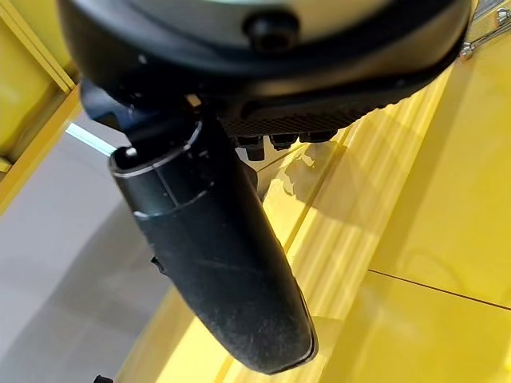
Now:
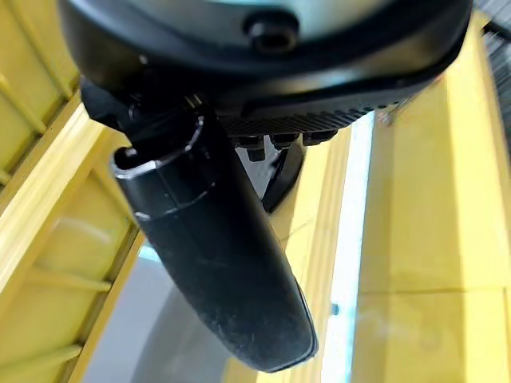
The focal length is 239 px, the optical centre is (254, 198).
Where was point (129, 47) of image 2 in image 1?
on the gripper
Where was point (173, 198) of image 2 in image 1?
on the gripper
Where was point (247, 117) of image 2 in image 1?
on the gripper
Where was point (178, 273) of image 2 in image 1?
on the gripper
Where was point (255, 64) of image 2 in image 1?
on the gripper
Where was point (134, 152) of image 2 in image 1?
on the gripper
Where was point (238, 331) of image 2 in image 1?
on the gripper
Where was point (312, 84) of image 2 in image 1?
on the gripper
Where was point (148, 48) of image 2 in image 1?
on the gripper
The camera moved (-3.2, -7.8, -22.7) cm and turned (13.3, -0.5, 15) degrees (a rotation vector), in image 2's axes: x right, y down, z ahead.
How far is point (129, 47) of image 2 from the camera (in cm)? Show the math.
In image 1: it moves with the camera, so can't triangulate
Depth by eye ≈ 4.2 cm
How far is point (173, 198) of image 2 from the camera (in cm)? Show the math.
In image 1: it moves with the camera, so can't triangulate
Depth by eye ≈ 4.9 cm
